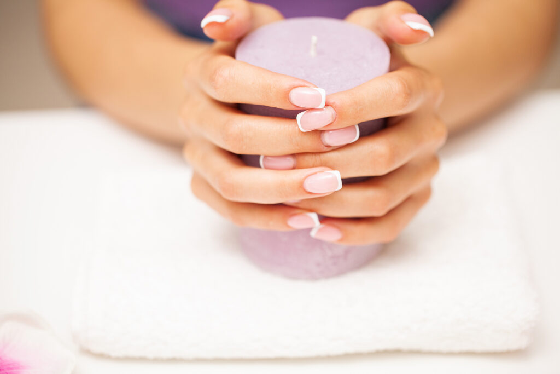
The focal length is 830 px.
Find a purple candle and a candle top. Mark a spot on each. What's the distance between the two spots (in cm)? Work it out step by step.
Purple candle: at (331, 73), depth ~ 38.0 cm
Candle top: at (329, 56), depth ~ 38.6 cm
Gap in the image plane ~ 0.9 cm
Depth gap = 38.6 - 38.0 = 0.6 cm
Distance = sqrt(gap in the image plane**2 + depth gap**2) = sqrt(0.9**2 + 0.6**2) = 1.1 cm
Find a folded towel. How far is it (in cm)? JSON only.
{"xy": [267, 314], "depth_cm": 41.3}
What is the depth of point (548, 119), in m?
0.558
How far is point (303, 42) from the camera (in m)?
0.395
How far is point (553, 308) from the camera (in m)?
0.435
